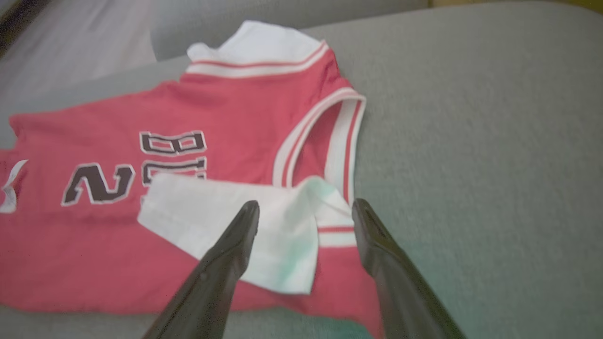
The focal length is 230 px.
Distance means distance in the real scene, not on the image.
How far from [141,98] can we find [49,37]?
6.911 feet

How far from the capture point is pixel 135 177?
210 millimetres

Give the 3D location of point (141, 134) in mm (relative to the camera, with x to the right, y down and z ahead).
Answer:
(-164, -55, 235)

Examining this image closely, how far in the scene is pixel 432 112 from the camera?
190 millimetres

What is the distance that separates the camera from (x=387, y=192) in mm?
166

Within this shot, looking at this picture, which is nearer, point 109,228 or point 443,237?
point 443,237

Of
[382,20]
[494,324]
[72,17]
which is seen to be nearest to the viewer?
[494,324]

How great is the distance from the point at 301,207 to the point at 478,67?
21.0 cm

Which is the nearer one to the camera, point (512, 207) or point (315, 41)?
point (512, 207)

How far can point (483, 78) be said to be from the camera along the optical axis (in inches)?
7.84

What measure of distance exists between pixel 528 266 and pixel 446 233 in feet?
0.161

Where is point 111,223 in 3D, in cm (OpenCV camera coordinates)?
(-16.1, 3.0, 19.3)

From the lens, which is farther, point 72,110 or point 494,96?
point 72,110

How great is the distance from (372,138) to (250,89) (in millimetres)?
129

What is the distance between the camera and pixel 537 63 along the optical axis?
0.657 feet

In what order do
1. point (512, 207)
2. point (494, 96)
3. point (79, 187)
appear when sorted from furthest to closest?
point (79, 187) > point (494, 96) > point (512, 207)

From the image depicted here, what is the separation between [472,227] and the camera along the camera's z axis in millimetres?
149

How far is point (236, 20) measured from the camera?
0.420 m

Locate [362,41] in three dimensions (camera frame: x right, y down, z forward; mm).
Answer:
(66, -160, 250)

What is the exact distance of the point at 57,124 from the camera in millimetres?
286

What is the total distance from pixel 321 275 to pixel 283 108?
14.8 cm

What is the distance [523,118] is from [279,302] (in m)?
0.228

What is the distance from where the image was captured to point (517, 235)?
143 mm
